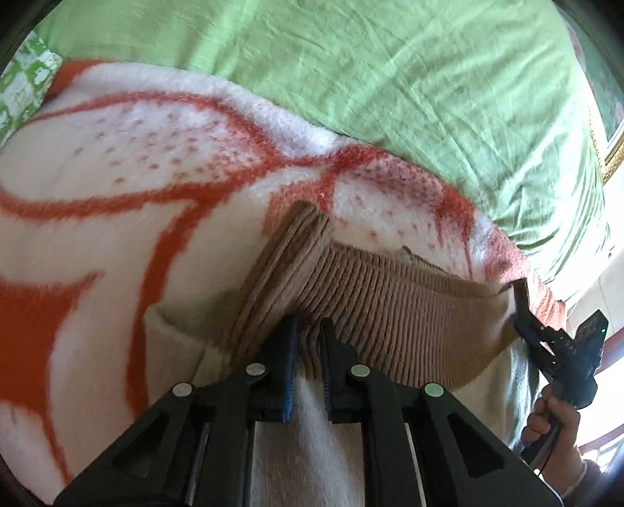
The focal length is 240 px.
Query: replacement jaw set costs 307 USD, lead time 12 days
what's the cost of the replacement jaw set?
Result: The replacement jaw set costs 307 USD.
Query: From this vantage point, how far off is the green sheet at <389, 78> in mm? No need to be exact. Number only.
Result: 131
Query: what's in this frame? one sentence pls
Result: A wrist-camera view of black gripper jaws over a brown ribbed and beige fabric item on an orange-and-white patterned blanket, with green fabric behind and a hand holding another black device at the right.
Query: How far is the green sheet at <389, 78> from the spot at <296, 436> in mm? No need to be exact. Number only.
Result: 230
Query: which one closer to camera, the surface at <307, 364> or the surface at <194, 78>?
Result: surface at <307, 364>
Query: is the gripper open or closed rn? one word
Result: Open
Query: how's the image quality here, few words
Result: Fairly clear, slightly soft, bright at right edge
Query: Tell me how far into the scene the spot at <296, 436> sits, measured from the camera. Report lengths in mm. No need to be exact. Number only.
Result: 92
